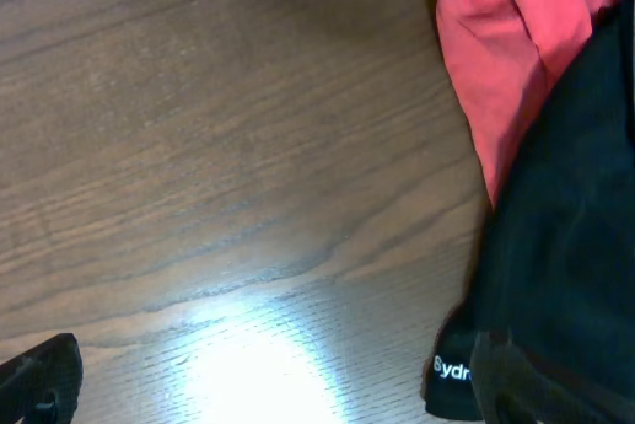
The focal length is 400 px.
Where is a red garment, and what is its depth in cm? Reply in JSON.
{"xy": [512, 41], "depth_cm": 22.2}
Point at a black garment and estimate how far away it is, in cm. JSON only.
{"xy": [559, 295], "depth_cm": 23.4}
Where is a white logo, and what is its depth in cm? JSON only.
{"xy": [457, 370], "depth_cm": 25.0}
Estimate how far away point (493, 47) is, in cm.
22.1
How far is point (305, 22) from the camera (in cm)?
23.4
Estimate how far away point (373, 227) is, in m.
0.250
